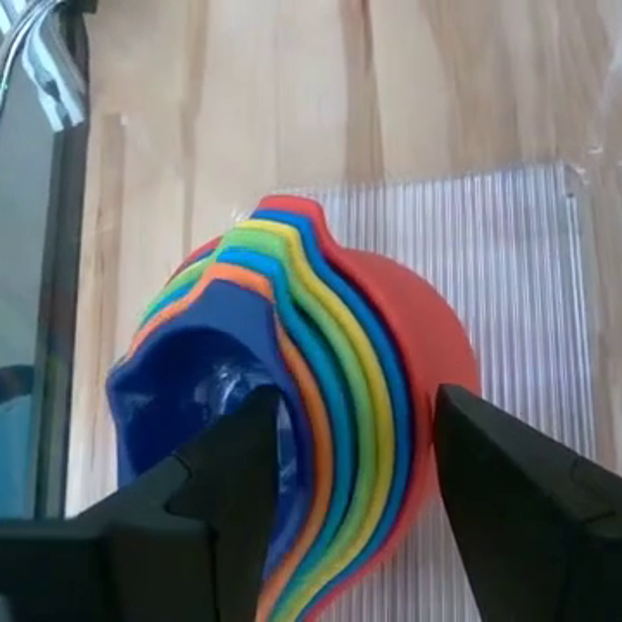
Question: Compute the lateral displacement of the basket at x=526, y=225 from the center of the fingertips.
(a) right 2.4 inches
(b) left 2.4 inches
Answer: a

Question: Report the depth value at the nested measuring cups at x=299, y=380.
(a) 39.6 inches
(b) 18.4 inches
(c) 4.0 inches
(d) 8.6 inches
Answer: c

Question: How far ahead, along the approach direction, is the basket at x=526, y=225 from the gripper fingers?
(a) 14.3 inches
(b) 8.8 inches
(c) 5.4 inches
(d) 3.3 inches
Answer: d

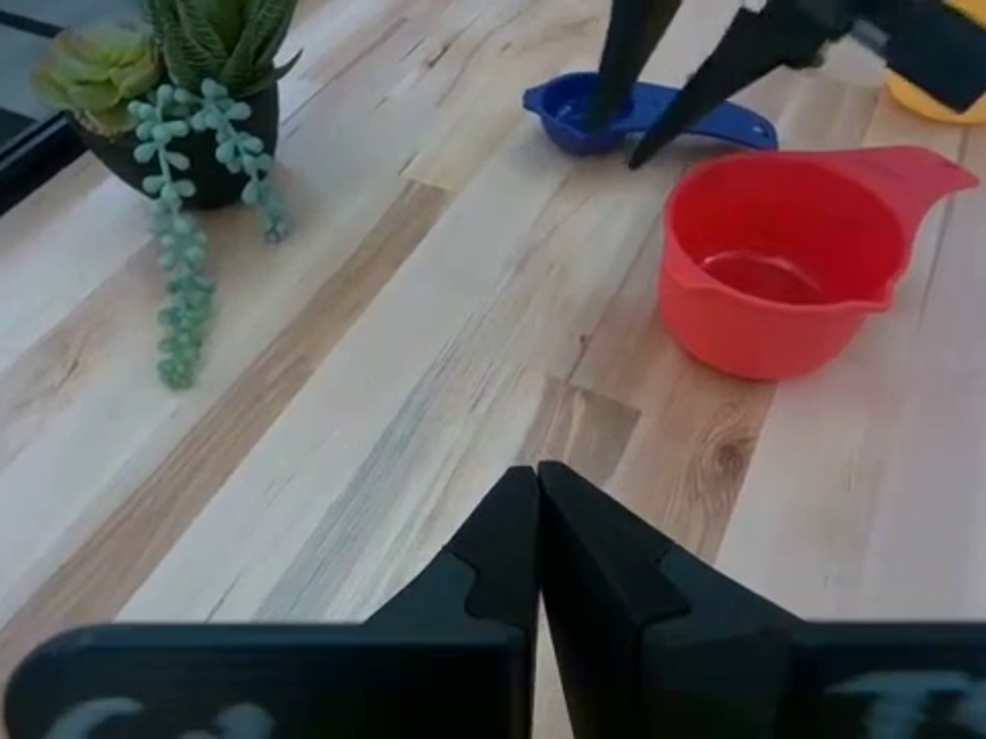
Question: Compute the lateral displacement of the red cup at x=773, y=269 from the center of the fingertips.
(a) left 4.9 inches
(b) right 4.9 inches
Answer: b

Question: Report the depth value at the red cup at x=773, y=269.
(a) 11.7 inches
(b) 7.0 inches
(c) 19.5 inches
Answer: a

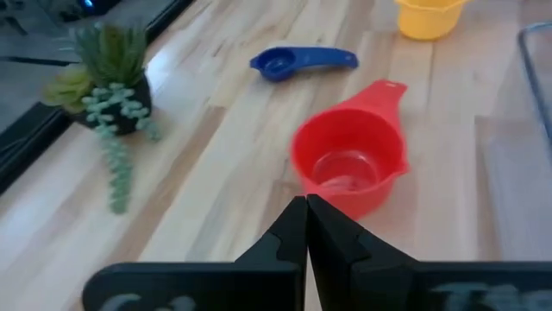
Question: Compute the lateral displacement of the red cup at x=350, y=168 from the center of the fingertips.
(a) right 2.1 inches
(b) left 2.1 inches
Answer: a

Question: Report the depth value at the red cup at x=350, y=168.
(a) 9.7 inches
(b) 19.2 inches
Answer: a

